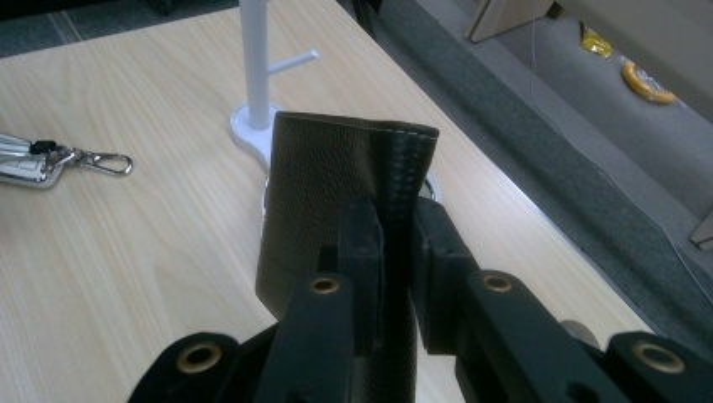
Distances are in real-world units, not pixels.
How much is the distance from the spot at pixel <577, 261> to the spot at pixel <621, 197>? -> ~52.2 in.
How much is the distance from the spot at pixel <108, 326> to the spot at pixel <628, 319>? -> ~18.2 in.
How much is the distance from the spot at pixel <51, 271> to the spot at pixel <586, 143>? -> ~70.0 in.
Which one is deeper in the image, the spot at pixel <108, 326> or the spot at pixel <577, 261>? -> The spot at pixel <577, 261>.
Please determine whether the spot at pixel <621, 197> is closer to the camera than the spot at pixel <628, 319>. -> No.
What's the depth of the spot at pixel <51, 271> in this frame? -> ~11.1 in.
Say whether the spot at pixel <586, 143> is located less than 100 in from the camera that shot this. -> Yes.
